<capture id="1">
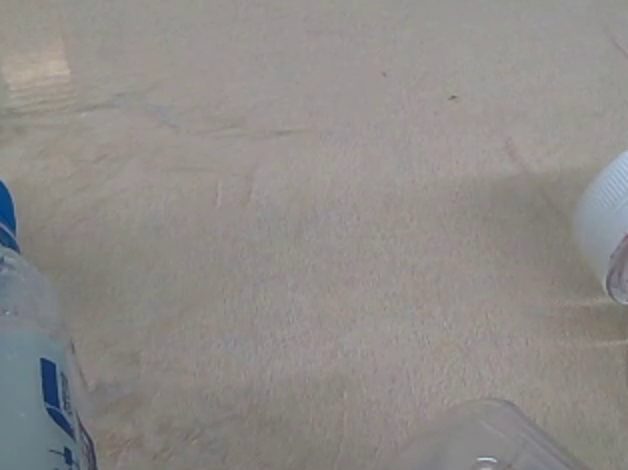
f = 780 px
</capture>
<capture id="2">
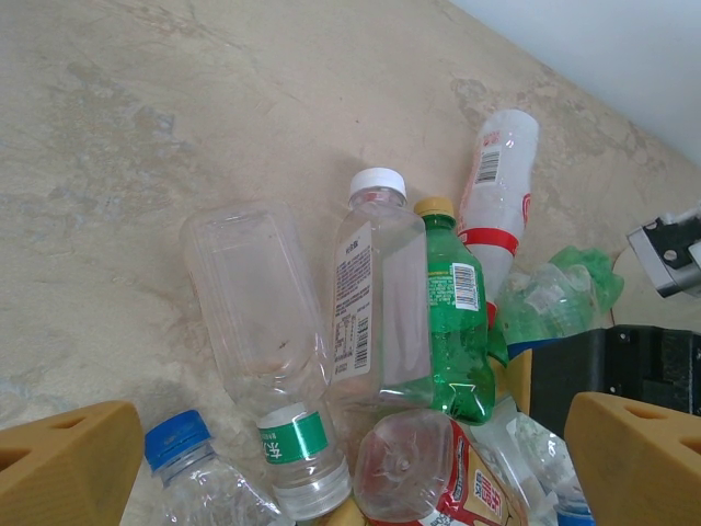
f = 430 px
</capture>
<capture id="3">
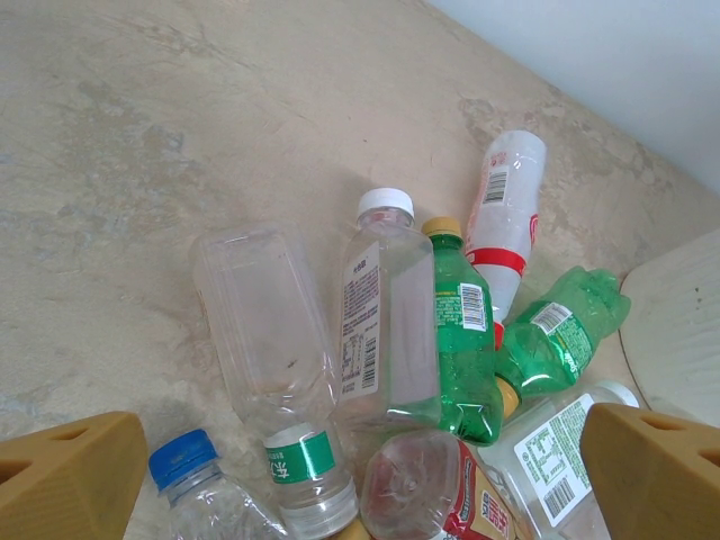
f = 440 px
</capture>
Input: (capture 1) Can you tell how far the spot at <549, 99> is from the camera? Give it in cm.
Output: 26.7 centimeters
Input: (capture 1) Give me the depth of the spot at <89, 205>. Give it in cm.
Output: 22.7 centimeters
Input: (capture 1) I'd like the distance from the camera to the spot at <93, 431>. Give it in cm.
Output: 17.7 centimeters
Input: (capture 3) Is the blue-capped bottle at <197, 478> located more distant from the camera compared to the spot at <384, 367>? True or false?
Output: false
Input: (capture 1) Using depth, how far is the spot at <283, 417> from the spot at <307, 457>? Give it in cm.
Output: 1.2 centimeters
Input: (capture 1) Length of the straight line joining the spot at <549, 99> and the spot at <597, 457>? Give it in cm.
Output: 13.3 centimeters
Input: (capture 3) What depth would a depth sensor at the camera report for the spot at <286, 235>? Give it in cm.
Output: 23.6 centimeters
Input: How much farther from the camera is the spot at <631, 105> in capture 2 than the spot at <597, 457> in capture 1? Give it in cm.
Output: 44.0 centimeters
